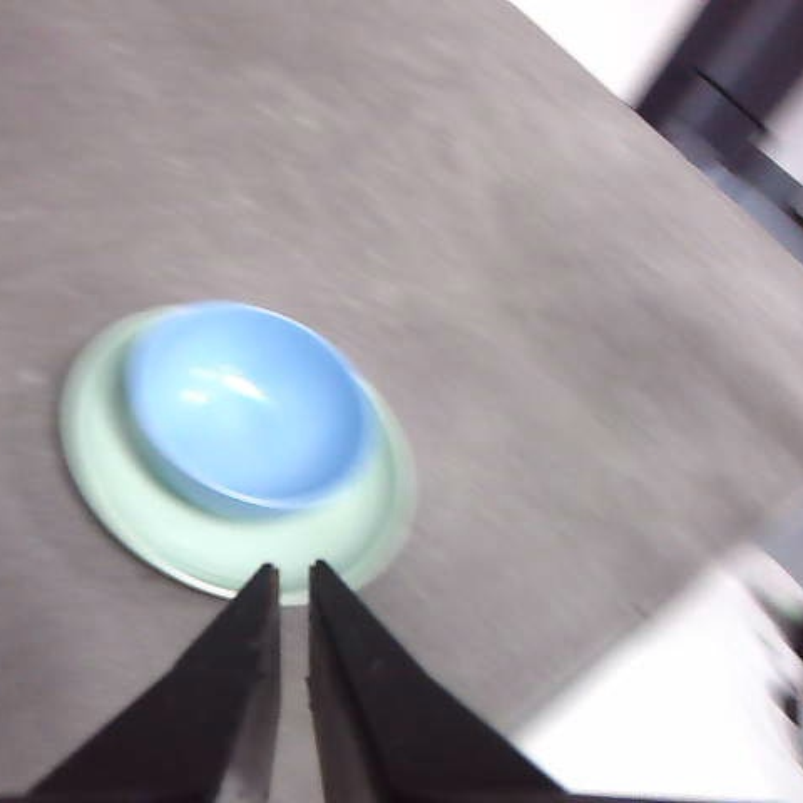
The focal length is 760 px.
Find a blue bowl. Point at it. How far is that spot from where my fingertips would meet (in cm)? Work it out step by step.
Where the fingertips would meet: pixel (301, 584), depth ~ 12.3 cm
Blue bowl: pixel (255, 419), depth ~ 46.6 cm
Forward = object depth - fingertip depth = 46.6 - 12.3 = 34.3 cm
Right of the fingertips ~ -2.6 cm
Down from the fingertips ~ -1.9 cm
Straight-line distance = sqrt(forward**2 + right**2 + down**2) = sqrt(34.3**2 + (-2.6)**2 + (-1.9)**2) = 34.5 cm
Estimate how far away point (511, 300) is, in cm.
65.5
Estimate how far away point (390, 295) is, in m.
0.601
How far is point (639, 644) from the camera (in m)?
0.473
